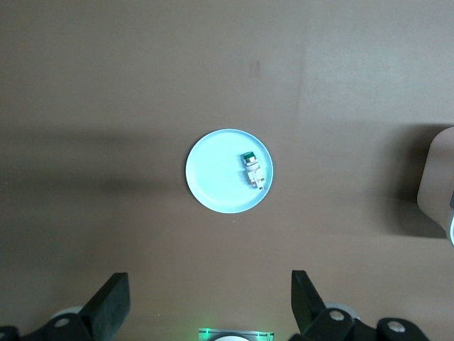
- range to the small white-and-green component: 562 millimeters.
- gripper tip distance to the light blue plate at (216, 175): 437 millimeters.
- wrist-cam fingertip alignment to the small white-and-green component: 60 millimeters right, 32 millimeters up.
